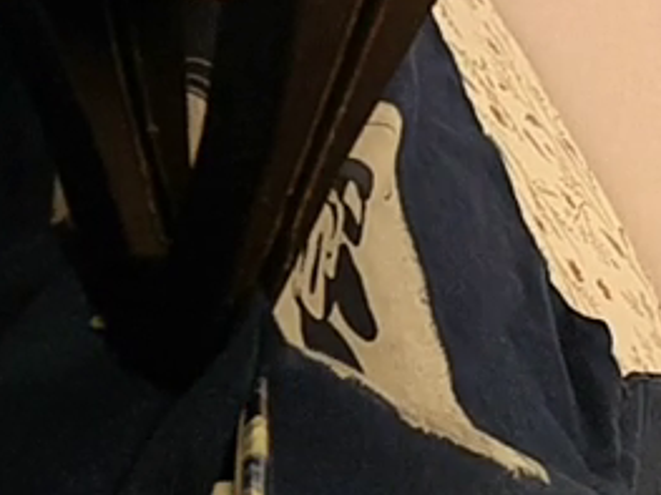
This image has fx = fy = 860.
Relative to the camera, is the spot at 400,3 nearer than the spot at 644,463? Return a boolean.
=> true
I want to know how far the spot at 400,28 is from the camera. Tell me briefly.
=> Around 10.7 centimetres.
What is the direct line distance between the spot at 232,413 and the spot at 400,28? Tell me briefly.
=> Roughly 5.4 centimetres in a straight line.
Length of the straight line joining the spot at 629,184 and the spot at 295,119? Tell me briefly.
=> Looks like 58.3 centimetres.
Where along the depth axis is the spot at 405,277, counting from the camera? Tell me briefly.
=> I'd say 26.5 centimetres.
The spot at 400,3 is how far from the spot at 405,277? Tell me briefly.
=> I get 16.6 centimetres.
How much distance separates the camera from the spot at 295,119? Tell me briefly.
=> The spot at 295,119 sits about 9.4 centimetres away.
How far away from the viewer does the spot at 629,184 sit? Tell me briefly.
=> Somewhere near 62.8 centimetres.
